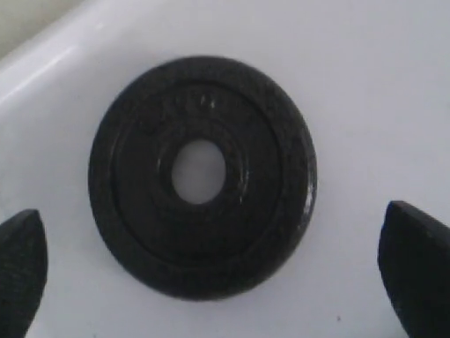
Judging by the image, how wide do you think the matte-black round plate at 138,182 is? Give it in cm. Close to 9.0 centimetres.
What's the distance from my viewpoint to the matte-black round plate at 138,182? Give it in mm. Maybe 172 millimetres.
